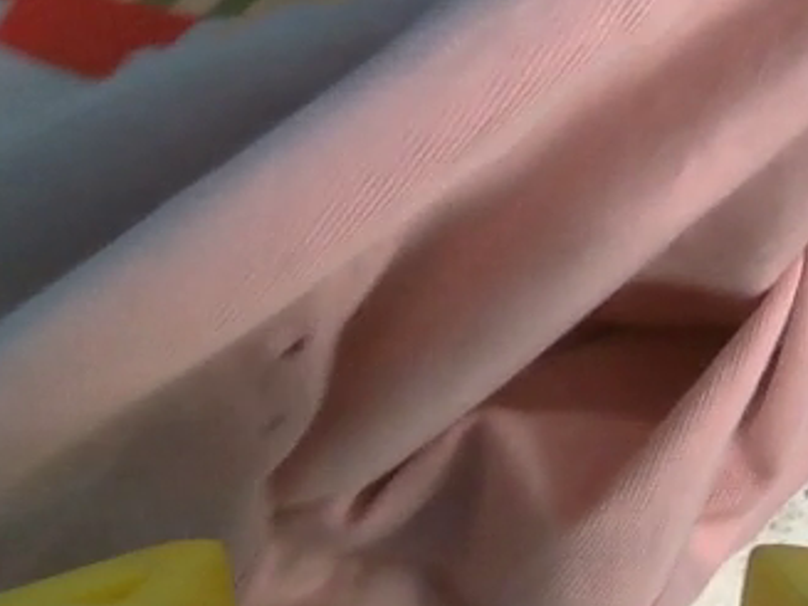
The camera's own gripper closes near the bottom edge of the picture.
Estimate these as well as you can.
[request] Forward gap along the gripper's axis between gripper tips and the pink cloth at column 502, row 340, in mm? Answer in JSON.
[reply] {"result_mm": 37}
